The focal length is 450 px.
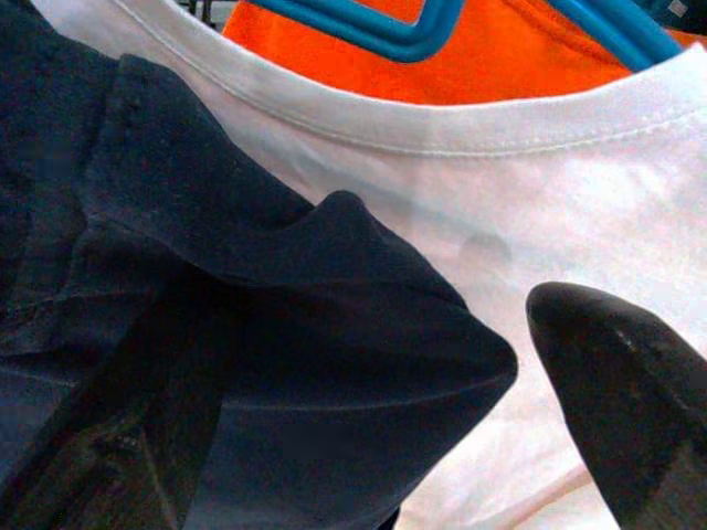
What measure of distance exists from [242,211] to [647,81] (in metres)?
0.092

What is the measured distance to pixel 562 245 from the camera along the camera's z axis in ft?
0.407

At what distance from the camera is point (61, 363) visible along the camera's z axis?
92mm

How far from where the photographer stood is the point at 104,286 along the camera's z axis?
0.086m

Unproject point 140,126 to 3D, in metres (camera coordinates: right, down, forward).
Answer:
(-0.035, -0.022, 0.072)

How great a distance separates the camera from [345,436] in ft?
0.372

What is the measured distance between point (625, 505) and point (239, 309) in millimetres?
72

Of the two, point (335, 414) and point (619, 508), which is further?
point (335, 414)

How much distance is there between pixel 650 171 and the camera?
0.365 feet

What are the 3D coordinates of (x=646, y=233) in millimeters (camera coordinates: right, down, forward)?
(78, -8, 120)

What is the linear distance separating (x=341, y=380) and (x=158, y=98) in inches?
2.67

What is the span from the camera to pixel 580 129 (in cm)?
10.6

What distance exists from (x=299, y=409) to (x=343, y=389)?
11mm

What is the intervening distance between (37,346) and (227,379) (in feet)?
0.134

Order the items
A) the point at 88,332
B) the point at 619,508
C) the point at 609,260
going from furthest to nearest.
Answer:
the point at 609,260
the point at 88,332
the point at 619,508

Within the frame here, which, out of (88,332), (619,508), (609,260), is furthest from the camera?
(609,260)

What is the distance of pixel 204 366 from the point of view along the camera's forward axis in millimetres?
73

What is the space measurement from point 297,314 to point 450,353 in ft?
0.122

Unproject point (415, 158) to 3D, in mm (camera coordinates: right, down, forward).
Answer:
(15, -27, 117)

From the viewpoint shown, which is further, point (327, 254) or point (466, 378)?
point (466, 378)

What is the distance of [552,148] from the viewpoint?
0.110m

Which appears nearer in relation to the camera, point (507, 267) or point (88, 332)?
point (88, 332)

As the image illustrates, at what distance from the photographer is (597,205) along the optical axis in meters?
0.117
